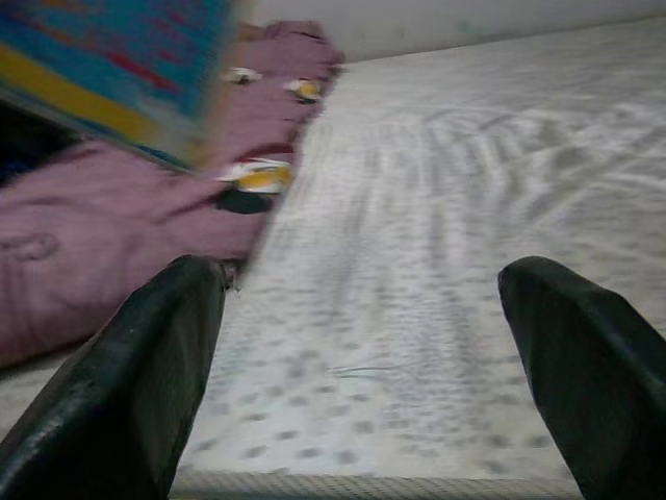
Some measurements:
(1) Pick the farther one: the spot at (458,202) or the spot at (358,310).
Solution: spot at (458,202)
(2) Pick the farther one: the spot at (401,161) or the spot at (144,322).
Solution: spot at (401,161)
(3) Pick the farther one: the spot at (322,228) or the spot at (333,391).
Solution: spot at (322,228)
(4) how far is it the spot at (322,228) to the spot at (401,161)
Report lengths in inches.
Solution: 7.0
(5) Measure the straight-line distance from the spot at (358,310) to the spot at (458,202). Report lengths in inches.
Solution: 7.1
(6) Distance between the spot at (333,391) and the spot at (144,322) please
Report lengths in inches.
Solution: 7.5
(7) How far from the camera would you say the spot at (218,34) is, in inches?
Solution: 10.3
